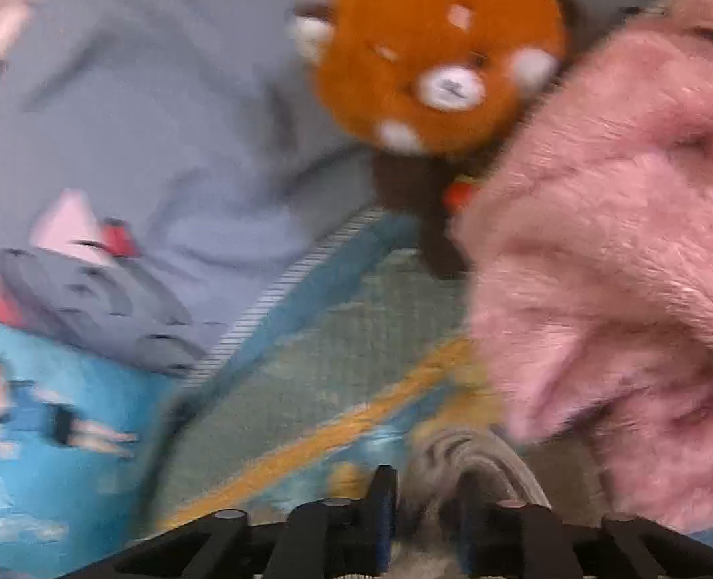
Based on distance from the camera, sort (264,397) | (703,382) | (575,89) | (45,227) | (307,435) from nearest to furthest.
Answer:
(703,382)
(575,89)
(307,435)
(264,397)
(45,227)

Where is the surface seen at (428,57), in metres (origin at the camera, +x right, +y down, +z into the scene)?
(0.034, -0.125, 0.239)

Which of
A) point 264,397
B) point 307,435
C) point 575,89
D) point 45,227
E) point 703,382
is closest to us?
point 703,382

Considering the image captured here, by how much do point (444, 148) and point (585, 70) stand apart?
0.323 ft

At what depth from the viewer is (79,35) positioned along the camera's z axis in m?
0.389

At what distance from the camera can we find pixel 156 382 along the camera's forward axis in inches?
21.72

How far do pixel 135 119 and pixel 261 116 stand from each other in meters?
0.134

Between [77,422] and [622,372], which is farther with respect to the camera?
[77,422]

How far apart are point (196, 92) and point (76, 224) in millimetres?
215

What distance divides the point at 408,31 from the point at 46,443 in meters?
0.546

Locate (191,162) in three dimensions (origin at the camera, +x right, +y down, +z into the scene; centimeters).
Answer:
(-16.3, -12.7, 45.5)

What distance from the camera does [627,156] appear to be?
0.169 meters

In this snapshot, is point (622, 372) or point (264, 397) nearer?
point (622, 372)

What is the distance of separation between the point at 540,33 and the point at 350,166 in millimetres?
233

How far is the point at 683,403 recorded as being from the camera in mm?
152

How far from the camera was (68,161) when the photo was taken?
1.525 feet

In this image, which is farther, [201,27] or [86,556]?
[86,556]

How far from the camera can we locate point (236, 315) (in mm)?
530

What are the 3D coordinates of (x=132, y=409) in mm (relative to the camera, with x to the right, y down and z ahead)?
(-266, 130, 524)

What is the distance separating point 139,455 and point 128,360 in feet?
0.407

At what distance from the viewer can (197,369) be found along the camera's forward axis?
22.16 inches

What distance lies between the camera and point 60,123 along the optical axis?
441mm

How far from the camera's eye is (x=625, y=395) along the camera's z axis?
0.167 m
